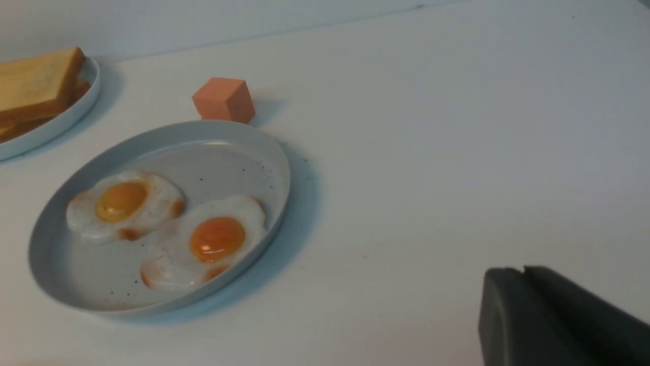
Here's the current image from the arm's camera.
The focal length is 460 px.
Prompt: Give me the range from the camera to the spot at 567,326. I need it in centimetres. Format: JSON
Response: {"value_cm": 9.3}

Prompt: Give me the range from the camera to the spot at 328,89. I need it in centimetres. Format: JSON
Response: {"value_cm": 49.2}

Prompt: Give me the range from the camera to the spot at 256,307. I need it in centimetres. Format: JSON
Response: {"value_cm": 30.8}

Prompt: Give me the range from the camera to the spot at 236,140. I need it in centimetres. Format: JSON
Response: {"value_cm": 42.8}

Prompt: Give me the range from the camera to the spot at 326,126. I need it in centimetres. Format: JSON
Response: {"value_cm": 44.5}

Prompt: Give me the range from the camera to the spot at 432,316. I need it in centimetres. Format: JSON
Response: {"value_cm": 28.8}

